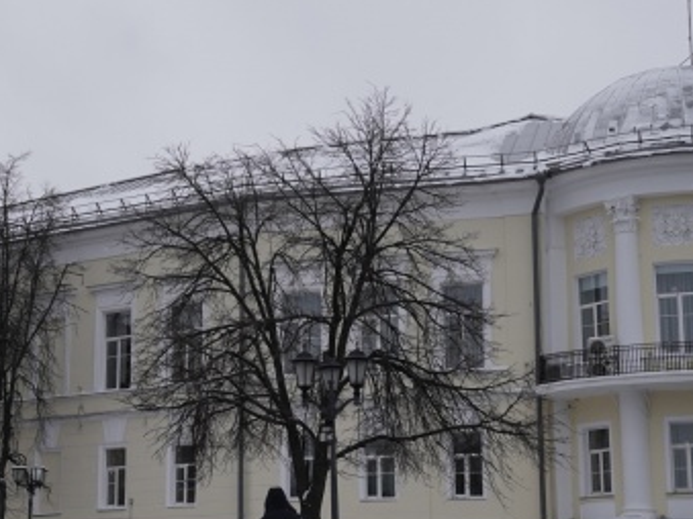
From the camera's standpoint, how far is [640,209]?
120 feet

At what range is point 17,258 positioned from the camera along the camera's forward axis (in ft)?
140

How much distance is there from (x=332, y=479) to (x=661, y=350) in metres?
15.0

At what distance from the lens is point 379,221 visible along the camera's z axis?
36278mm

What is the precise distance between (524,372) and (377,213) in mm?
8343

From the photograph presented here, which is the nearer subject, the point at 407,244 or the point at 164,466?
the point at 407,244

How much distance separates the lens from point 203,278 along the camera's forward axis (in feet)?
102

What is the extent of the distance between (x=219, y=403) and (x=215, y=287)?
17.3 feet

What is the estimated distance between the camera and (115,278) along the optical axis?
4357 centimetres

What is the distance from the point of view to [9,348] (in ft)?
135

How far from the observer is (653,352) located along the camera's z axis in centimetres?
3543

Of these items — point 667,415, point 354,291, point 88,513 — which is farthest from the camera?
point 88,513

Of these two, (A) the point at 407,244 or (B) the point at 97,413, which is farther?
(B) the point at 97,413

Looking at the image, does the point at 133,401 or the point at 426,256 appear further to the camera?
the point at 133,401

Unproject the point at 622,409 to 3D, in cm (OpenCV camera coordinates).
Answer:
(699, 381, 3581)

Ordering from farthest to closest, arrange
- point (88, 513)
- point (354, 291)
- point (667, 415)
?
point (88, 513) → point (667, 415) → point (354, 291)

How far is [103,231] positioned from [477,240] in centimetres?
1224

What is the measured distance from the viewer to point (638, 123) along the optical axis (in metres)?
38.2

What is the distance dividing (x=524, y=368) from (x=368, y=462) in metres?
4.95

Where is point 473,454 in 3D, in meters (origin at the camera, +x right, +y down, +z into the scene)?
(3.28, 5.05, 36.47)

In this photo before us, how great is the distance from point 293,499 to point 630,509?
9.53 m

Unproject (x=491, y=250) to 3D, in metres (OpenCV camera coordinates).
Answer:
(3.97, -0.25, 38.75)

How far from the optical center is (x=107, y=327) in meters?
44.1
